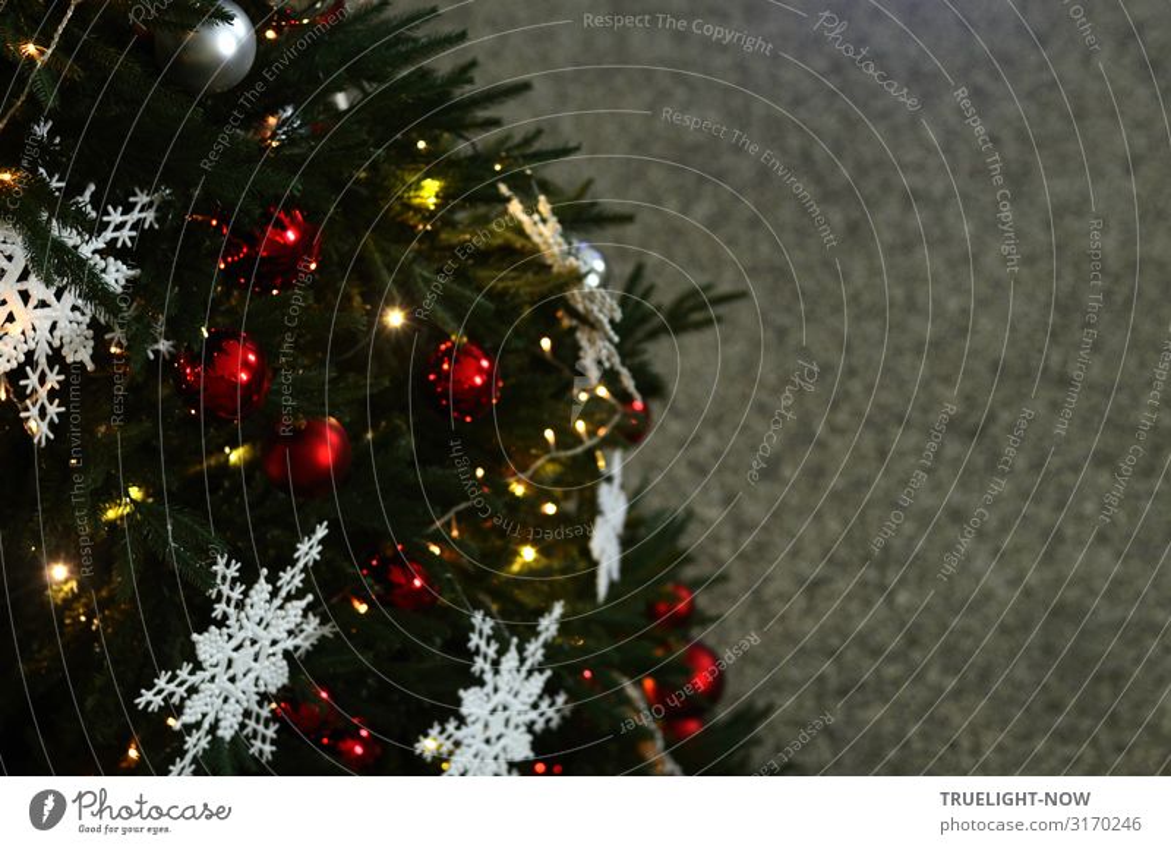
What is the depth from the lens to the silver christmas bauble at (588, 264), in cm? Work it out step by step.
Edge pixels: (584, 241), (596, 287)
Physical span across the line of sight ≈ 3.8 cm
Apparent span = sqrt((596 - 584)^2 + (287 - 241)^2) = 48 px
Focal length ≈ 3360 px
Distance from the camera = focal length * physical span / apparent span = 3360 * 3.8 / 48 = 266.0 cm
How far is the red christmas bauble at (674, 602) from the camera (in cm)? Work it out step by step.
Edge pixels: (649, 606), (694, 605)
Physical span across the line of sight ≈ 4.0 cm
Apparent span = sqrt((694 - 649)^2 + (606 - 605)^2) = 45 px
Distance from the camera = focal length * physical span / apparent span = 3360 * 4.0 / 45 = 298.7 cm
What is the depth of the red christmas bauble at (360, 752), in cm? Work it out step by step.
Edge pixels: (342, 734), (373, 765)
Physical span across the line of sight ≈ 3.4 cm
Apparent span = sqrt((373 - 342)^2 + (765 - 734)^2) = 44 px
Distance from the camera = focal length * physical span / apparent span = 3360 * 3.4 / 44 = 259.6 cm
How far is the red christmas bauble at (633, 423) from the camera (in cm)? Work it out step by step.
Edge pixels: (638, 400), (631, 446)
Physical span across the line of sight ≈ 3.9 cm
Apparent span = sqrt((638 - 631)^2 + (446 - 400)^2) = 47 px
Distance from the camera = focal length * physical span / apparent span = 3360 * 3.9 / 47 = 278.8 cm
